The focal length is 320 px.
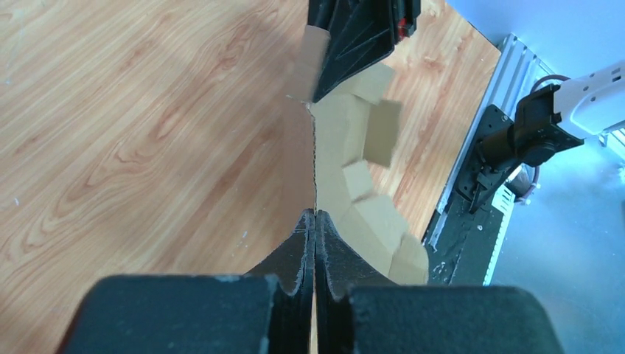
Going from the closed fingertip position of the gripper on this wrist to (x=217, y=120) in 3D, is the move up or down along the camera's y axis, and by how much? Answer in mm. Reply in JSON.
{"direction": "up", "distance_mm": 90}

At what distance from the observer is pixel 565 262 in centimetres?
54.8

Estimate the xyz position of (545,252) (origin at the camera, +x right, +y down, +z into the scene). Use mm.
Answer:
(387, 124, 537)

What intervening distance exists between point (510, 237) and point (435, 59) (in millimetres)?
327

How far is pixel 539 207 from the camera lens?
0.558 m

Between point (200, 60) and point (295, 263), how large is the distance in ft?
1.280

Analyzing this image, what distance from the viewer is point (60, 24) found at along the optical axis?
1.159 ft

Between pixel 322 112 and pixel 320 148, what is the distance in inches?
1.16

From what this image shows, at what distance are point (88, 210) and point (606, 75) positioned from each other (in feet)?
1.926

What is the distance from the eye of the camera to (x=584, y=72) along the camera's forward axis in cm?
65.7

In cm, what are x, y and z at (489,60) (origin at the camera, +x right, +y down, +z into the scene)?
(33.3, -23.4, 61.7)

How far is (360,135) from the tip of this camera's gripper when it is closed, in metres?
0.155

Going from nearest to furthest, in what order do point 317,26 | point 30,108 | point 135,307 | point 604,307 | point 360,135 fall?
point 135,307, point 317,26, point 360,135, point 30,108, point 604,307

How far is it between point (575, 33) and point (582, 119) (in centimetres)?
36.0

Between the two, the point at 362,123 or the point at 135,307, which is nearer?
the point at 135,307

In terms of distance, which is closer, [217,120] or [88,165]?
[88,165]

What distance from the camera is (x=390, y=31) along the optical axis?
0.246 meters

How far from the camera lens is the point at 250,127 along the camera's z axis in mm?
406

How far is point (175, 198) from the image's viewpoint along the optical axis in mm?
353

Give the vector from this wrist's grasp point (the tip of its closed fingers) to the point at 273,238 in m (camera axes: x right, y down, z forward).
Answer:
(-0.053, 0.052, 0.231)

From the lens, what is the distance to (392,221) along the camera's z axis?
0.318 metres

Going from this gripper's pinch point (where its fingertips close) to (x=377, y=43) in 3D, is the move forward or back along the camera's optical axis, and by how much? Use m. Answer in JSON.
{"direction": "forward", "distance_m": 0.105}

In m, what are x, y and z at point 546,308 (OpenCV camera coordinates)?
(0.367, 0.207, 0.506)

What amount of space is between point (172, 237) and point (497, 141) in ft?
1.576

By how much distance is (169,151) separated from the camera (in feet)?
1.189

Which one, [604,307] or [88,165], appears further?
[604,307]

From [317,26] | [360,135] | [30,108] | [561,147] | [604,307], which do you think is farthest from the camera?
[604,307]
